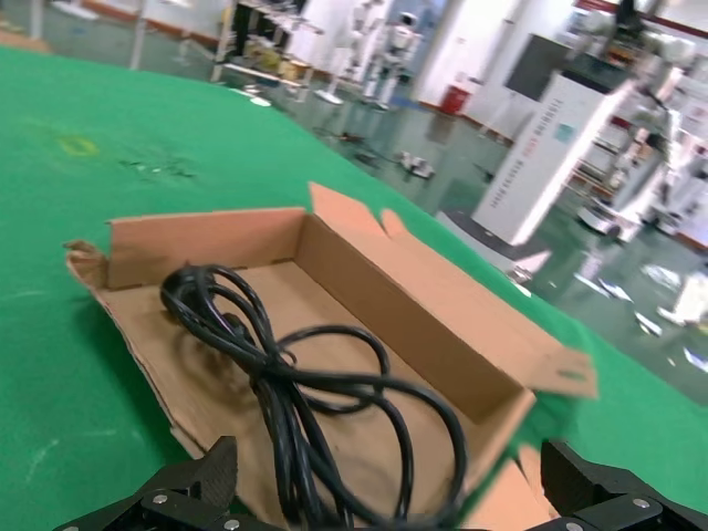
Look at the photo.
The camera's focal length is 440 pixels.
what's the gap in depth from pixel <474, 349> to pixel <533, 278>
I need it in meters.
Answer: 2.62
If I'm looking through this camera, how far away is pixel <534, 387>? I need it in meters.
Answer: 0.31
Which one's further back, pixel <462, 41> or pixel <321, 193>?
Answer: pixel <462, 41>
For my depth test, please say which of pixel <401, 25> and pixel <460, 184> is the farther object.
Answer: pixel <401, 25>
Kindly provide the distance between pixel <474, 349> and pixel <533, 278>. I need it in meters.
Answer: 2.85
